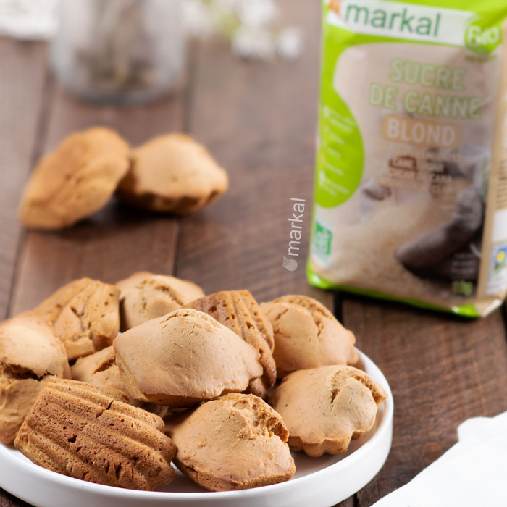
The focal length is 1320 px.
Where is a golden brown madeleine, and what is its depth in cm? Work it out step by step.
Pixel: (95, 437)
Opposite edges: (27, 416), (174, 471)
Size in pixels = √((174 - 27)² + (471 - 416)²) = 157 px
True size ≈ 6.5 cm
Distance from the camera = focal length × true size / size in pixels = 1320 × 6.5 / 157 = 54.6 cm
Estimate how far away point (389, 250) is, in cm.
70.9
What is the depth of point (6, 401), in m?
0.572
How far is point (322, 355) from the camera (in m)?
0.605
